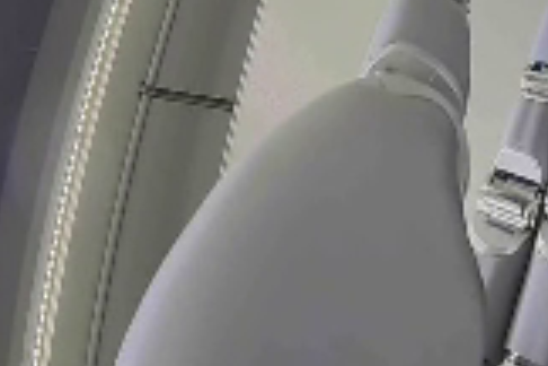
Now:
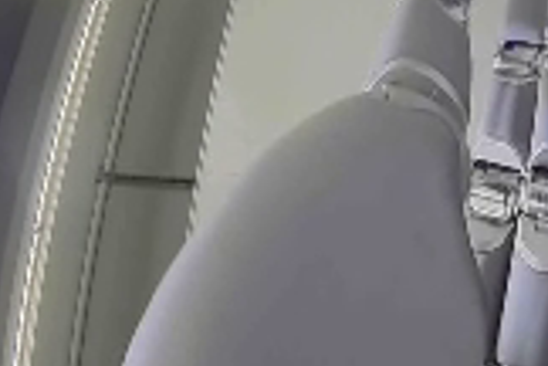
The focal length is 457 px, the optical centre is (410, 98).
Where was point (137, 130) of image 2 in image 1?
[180, 47]
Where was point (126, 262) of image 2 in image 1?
[162, 177]
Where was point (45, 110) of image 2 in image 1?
[90, 22]
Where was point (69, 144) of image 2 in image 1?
[112, 57]
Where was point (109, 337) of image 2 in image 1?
[141, 248]
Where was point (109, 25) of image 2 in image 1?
out of view
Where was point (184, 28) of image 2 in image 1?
out of view
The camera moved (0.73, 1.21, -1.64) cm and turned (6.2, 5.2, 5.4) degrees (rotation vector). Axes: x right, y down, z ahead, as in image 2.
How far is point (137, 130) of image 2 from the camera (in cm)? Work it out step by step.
Same point in image 1: (180, 47)
Lens distortion: too large to triangulate
Depth by eye ~ 165.1 cm
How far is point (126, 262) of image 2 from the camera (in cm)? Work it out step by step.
Same point in image 1: (162, 177)
Lens distortion: too large to triangulate
Depth by eye ~ 150.8 cm
